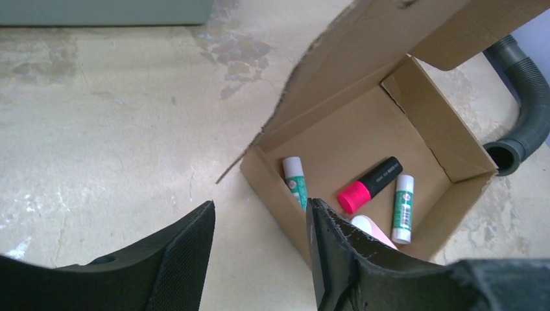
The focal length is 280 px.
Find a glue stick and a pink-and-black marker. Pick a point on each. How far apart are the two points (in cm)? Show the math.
Glue stick: at (405, 181), depth: about 34.6 cm
Pink-and-black marker: at (365, 188), depth: about 32.1 cm
Difference in the image plane: about 5.8 cm
Depth difference = 34.6 - 32.1 = 2.5 cm
Straight-line distance = sqrt(difference in the image plane^2 + depth difference^2) = sqrt(5.8^2 + 2.5^2) = 6.3 cm
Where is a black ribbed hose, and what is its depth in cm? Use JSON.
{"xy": [508, 150], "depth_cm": 39.7}
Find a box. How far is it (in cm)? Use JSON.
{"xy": [363, 110], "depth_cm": 39.6}
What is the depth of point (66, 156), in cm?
25.2
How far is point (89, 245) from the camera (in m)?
0.23
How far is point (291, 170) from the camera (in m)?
0.30
